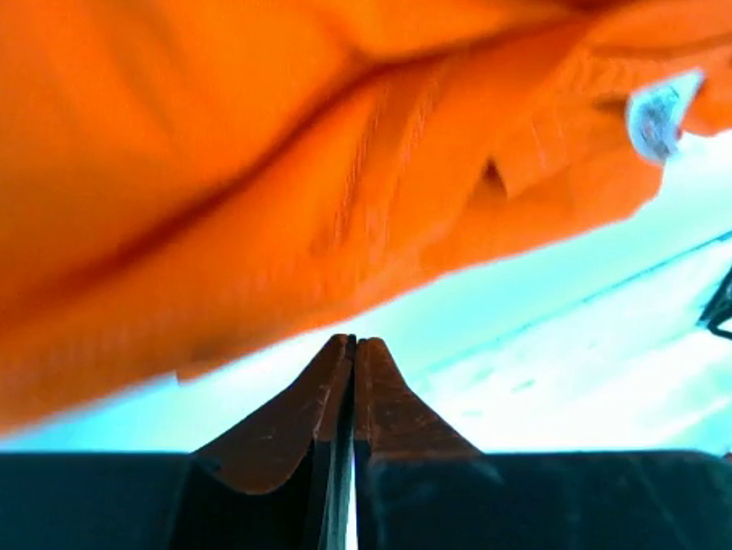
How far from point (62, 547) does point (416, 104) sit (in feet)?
0.358

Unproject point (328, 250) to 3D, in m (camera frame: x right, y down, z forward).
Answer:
(-0.008, -0.005, 0.131)

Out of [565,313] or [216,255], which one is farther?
[565,313]

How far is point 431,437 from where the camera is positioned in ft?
0.277

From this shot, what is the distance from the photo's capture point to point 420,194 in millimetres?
131

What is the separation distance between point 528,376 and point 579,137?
7.75 inches

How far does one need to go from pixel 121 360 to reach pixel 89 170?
3.8cm

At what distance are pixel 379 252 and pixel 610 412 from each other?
0.392m

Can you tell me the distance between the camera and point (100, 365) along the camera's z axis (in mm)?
125

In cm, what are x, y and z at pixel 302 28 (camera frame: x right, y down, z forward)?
(-1.1, -4.3, 10.9)

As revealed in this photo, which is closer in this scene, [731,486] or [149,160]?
[731,486]

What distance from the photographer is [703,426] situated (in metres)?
0.721

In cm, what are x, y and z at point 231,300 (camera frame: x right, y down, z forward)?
(-2.7, 0.5, 12.8)

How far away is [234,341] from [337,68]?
0.061 m

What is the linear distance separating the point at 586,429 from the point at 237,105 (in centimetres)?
41.9

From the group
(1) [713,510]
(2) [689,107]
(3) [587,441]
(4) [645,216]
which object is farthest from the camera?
(3) [587,441]

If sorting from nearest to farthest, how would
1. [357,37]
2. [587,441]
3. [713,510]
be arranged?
1. [713,510]
2. [357,37]
3. [587,441]

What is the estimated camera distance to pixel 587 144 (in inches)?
6.44

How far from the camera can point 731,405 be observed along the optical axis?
2.414 feet

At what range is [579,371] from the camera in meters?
0.372

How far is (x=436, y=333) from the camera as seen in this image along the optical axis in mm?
251

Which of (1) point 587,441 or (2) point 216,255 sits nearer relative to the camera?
(2) point 216,255

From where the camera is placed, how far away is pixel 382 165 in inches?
5.01
